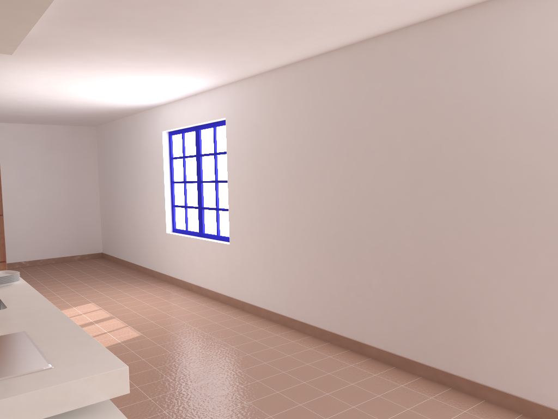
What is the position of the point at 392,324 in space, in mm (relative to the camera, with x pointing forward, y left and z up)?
(3689, -867, -876)

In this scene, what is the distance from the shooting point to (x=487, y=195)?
3.02m

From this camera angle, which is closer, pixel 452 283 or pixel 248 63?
pixel 452 283

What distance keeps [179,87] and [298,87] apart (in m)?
1.70

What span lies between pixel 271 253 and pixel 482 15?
2845 mm

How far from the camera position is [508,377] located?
298 cm

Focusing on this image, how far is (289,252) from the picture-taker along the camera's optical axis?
4.66m

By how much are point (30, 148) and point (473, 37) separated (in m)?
7.81

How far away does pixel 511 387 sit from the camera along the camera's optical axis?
297cm

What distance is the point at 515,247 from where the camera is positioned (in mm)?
2895

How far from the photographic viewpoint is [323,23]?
329 centimetres

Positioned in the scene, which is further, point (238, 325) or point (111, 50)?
point (238, 325)

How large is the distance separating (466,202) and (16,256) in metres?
7.89

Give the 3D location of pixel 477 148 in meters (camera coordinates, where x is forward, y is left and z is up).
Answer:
(3.05, -1.25, 0.38)

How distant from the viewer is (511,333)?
116 inches

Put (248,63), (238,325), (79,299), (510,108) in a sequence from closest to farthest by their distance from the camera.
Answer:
(510,108)
(248,63)
(238,325)
(79,299)

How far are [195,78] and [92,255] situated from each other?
5.45 m

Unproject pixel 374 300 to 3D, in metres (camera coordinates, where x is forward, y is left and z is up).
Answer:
(3.82, -0.75, -0.72)

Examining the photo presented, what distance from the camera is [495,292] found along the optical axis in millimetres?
3015

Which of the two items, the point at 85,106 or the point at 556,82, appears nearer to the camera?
the point at 556,82

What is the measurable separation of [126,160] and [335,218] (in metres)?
4.99

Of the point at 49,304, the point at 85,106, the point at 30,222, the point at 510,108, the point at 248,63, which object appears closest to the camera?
the point at 49,304

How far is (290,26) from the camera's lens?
3.33 m
